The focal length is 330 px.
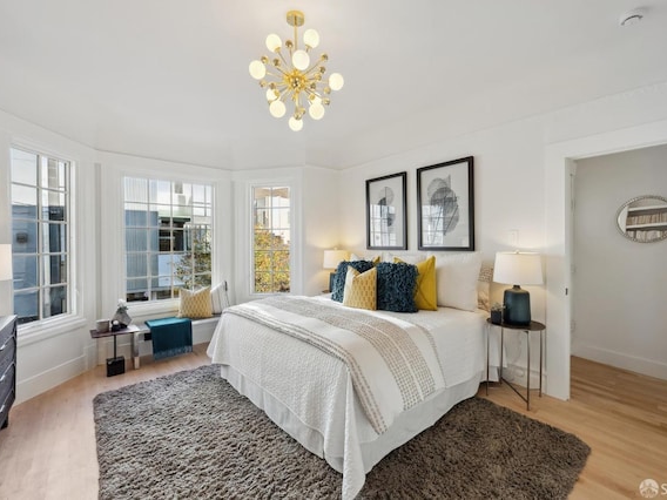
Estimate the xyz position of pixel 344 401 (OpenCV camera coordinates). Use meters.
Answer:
(0.06, 0.81, 1.73)

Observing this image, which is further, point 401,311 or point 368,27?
point 401,311

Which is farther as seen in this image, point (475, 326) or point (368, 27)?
point (475, 326)

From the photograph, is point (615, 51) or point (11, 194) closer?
point (615, 51)

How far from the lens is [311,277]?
443 centimetres

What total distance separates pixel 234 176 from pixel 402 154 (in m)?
2.28

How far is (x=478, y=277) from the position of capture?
9.52ft

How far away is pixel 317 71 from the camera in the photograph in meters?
2.62

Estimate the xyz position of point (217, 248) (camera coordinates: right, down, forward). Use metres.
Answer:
(-1.56, -0.02, 4.46)

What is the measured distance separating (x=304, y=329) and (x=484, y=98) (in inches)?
105

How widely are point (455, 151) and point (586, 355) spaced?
8.59 ft

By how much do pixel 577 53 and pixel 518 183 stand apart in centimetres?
101

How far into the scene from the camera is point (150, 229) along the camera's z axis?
4.05 metres

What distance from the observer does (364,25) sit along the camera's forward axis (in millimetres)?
2107

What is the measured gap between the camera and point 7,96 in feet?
8.73

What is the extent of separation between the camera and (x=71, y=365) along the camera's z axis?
3240 millimetres

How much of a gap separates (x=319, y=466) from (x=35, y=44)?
11.1 ft

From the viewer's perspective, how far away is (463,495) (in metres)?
1.62

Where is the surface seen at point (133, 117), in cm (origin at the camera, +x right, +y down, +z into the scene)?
(-221, -146, 367)

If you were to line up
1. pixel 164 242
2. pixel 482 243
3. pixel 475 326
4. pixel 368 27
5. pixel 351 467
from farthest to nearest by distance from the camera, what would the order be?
pixel 164 242 → pixel 482 243 → pixel 475 326 → pixel 368 27 → pixel 351 467

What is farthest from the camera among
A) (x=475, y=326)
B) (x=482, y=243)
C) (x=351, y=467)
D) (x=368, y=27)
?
(x=482, y=243)

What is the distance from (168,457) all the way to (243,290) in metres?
2.62

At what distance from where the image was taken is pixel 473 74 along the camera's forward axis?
266 centimetres
